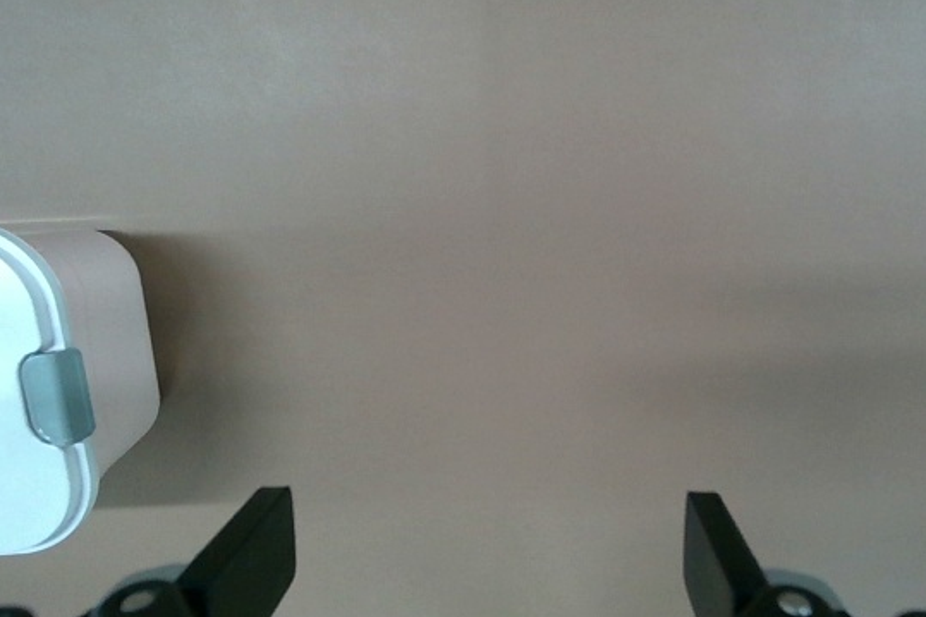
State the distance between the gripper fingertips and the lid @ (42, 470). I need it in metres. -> Something like 0.448 metres.
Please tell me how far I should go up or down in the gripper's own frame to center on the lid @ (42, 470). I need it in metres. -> The gripper should go 0.113 metres down.
